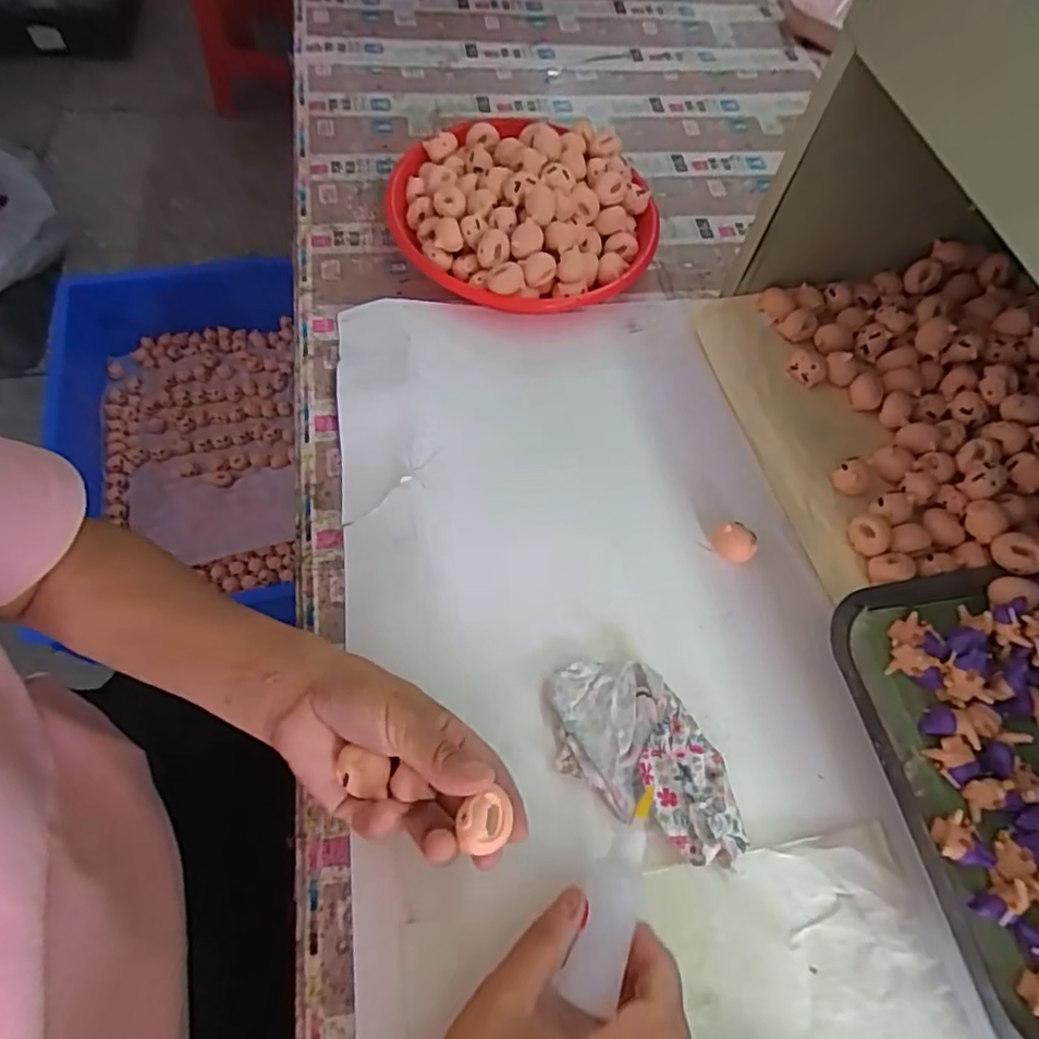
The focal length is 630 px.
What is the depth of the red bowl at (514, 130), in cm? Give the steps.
Endpoints: (384, 215), (659, 215)
Physical size ≈ 24.5 cm
Apparent size = 659 − 384 = 275 px
Distance = focal length × physical size / apparent size = 630 × 24.5 / 275 = 56.1 cm
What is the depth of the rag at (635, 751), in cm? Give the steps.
Endpoints: (554, 670), (740, 856)
Physical size ≈ 15.9 cm
Apparent size = √((740 − 554)² + (856 − 670)²) = 263 px
Distance = focal length × physical size / apparent size = 630 × 15.9 / 263 = 38.1 cm
